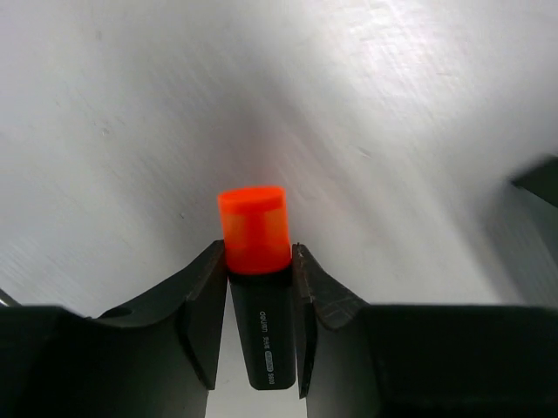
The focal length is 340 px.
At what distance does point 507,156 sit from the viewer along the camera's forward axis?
15.4 cm

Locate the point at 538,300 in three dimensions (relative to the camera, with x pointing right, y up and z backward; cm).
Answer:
(14.5, -4.8, -18.5)

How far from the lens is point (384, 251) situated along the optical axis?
7.06 inches

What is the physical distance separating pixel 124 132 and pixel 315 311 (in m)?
0.134

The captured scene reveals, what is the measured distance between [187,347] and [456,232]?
14.9 cm

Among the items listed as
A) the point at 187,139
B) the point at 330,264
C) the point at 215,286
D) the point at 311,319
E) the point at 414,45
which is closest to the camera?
the point at 311,319

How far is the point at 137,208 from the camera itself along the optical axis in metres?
0.181

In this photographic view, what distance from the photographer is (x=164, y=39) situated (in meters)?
0.145

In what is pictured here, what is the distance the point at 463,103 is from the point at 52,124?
19.0cm

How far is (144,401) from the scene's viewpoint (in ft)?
0.198

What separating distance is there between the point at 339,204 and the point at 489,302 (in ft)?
0.340

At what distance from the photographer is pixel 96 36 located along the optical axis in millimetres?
146

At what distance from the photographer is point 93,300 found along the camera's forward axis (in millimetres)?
210

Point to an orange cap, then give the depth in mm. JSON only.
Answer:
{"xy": [255, 230], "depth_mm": 130}

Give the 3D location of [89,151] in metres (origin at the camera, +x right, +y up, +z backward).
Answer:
(-0.091, 0.031, -0.169)

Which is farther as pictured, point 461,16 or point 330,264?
point 330,264

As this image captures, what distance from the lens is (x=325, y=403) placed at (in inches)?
2.42

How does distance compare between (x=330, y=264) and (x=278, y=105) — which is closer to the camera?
(x=278, y=105)
